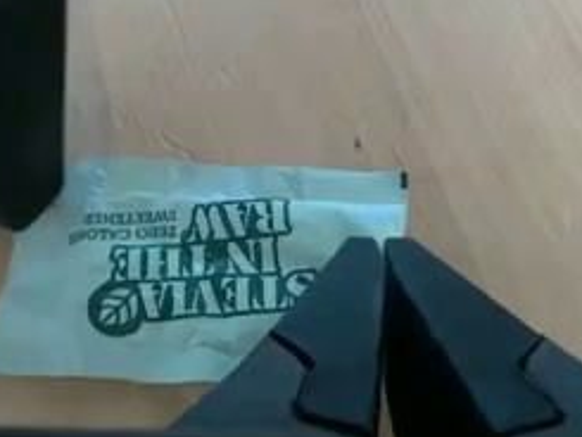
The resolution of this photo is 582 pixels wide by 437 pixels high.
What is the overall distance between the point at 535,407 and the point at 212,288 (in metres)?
0.053

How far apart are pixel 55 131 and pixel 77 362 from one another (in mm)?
34

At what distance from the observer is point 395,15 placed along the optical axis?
121 mm

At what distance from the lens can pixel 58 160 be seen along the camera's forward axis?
4.46 inches

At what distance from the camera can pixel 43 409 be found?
0.336ft

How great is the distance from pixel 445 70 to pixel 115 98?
0.051 meters

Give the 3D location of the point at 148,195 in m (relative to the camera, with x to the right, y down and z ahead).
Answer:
(-0.021, -0.003, 0.112)

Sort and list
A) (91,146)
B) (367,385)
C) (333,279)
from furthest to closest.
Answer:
(91,146) > (333,279) > (367,385)

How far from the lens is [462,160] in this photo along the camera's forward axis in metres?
0.111

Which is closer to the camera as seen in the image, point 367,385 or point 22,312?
point 367,385

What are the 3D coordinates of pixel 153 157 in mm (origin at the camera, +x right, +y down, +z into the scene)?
(-21, -9, 114)

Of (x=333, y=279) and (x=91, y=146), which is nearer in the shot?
(x=333, y=279)

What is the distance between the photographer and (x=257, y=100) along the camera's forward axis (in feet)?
0.383

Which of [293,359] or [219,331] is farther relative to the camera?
[219,331]

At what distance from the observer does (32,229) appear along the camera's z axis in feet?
0.363

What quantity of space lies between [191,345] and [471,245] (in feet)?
0.131

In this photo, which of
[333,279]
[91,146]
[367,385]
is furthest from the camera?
[91,146]

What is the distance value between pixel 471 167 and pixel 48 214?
61mm

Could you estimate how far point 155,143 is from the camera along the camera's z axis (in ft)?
0.377

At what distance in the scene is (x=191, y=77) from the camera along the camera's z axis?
118mm

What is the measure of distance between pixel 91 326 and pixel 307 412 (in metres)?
0.051

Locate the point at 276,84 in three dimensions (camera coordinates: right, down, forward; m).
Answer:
(-0.002, -0.021, 0.117)

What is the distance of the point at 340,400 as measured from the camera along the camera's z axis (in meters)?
0.065
